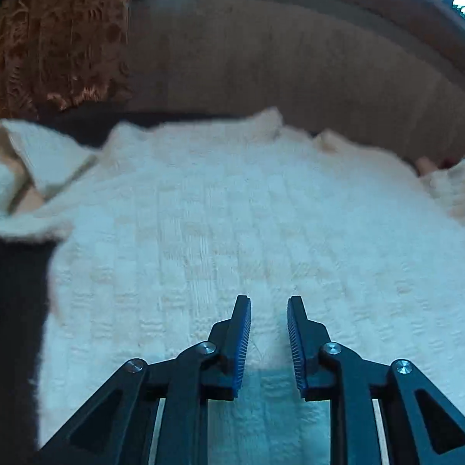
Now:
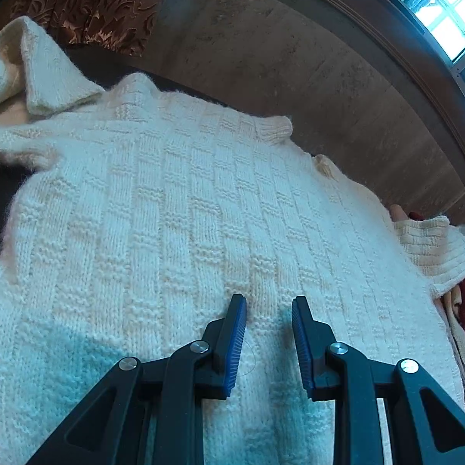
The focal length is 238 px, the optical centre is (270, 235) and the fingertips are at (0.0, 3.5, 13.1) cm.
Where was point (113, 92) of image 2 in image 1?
[106, 149]
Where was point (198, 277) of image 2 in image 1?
[192, 292]
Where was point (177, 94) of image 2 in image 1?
[163, 129]
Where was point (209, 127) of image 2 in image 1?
[197, 150]
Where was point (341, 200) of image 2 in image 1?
[348, 175]
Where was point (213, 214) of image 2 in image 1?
[204, 235]
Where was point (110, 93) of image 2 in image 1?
[103, 151]
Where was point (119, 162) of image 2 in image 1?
[121, 213]
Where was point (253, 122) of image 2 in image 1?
[240, 128]
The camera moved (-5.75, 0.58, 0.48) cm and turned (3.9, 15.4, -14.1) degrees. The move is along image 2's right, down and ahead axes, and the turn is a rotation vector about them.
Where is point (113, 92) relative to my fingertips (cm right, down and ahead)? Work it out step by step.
Match in image 1: (106, 149)
Lens distortion: large, but it mostly cancels out here
Corrected for the turn = (106, 149) rotated by (-3.9, -15.4, 14.1) degrees = (30, 94)
Parallax in x = 30 - 113 = -83 px
Pixels from centre = 30 - 270 = -240 px
Depth = (focal length · move right - pixels from centre · move ahead) / parallax = (238 · (-5.75) - (-240) · 0.48) / (-83) = (-1368.5 - (-115.2)) / (-83) = -1253.3 / (-83) = 15.1 cm
Right of the camera ≈ -14.2 cm
Down from the camera ≈ -13.0 cm
From the fingertips = (right, down, depth) - fingertips = (-14.2, -13.0, 15.1) - (0.0, 3.5, 13.1) = (-14.2, -16.5, 2.0) cm
Is that point where the fingertips would close? no
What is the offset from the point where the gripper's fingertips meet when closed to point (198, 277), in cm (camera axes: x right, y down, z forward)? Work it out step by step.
Match in image 1: (192, 292)
Lens distortion: small
Corrected for the turn = (192, 292) rotated by (-3.9, -15.4, 14.1) degrees = (94, 286)
Parallax in x = 94 - 198 = -104 px
Pixels from centre = 94 - 270 = -176 px
Depth = (focal length · move right - pixels from centre · move ahead) / parallax = (238 · (-5.75) - (-176) · 0.48) / (-104) = (-1368.5 - (-84.48)) / (-104) = -1284.02 / (-104) = 12.3 cm
Right of the camera ≈ -3.9 cm
Down from the camera ≈ 2.3 cm
From the fingertips = (right, down, depth) - fingertips = (-3.9, 2.3, 12.3) - (0.0, 3.5, 13.1) = (-3.9, -1.2, -0.8) cm
Is that point where the fingertips would close? maybe
